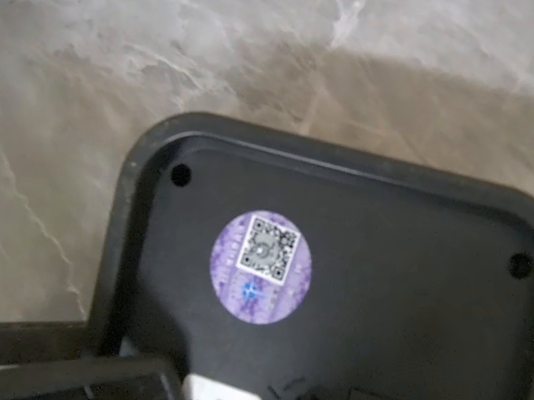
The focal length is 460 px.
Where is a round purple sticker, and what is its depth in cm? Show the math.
Position in the image: (260, 260)
Opposite edges: (210, 267), (311, 267)
Span in pixels = 311 - 210 = 101 px
Actual span: about 2.3 cm
Depth = focal length * actual span / span in pixels = 460 * 2.3 / 101 = 10.5 cm
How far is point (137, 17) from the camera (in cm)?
14.3
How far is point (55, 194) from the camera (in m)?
0.148
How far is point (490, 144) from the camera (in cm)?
12.8
